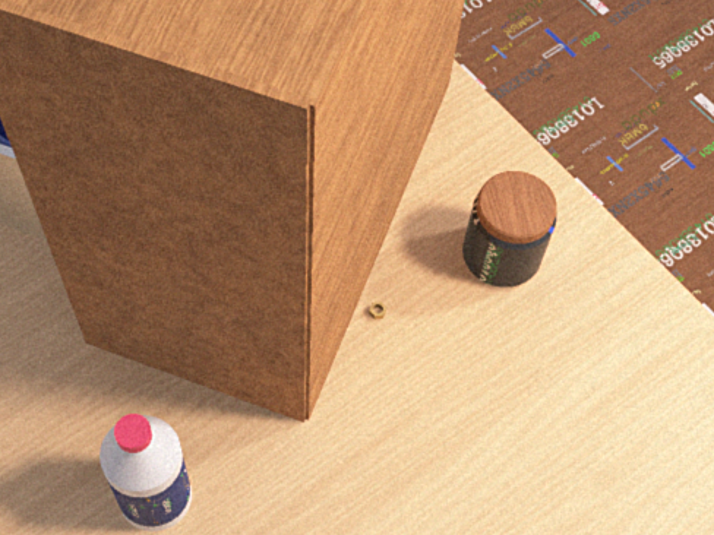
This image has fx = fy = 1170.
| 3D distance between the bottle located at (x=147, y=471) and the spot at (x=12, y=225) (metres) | 0.251 |
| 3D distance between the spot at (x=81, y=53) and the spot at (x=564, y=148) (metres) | 1.764 |
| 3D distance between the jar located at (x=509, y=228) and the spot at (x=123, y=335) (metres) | 0.387 |
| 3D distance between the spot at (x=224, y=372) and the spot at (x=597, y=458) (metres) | 0.372 |
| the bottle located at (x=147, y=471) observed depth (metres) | 0.967 |
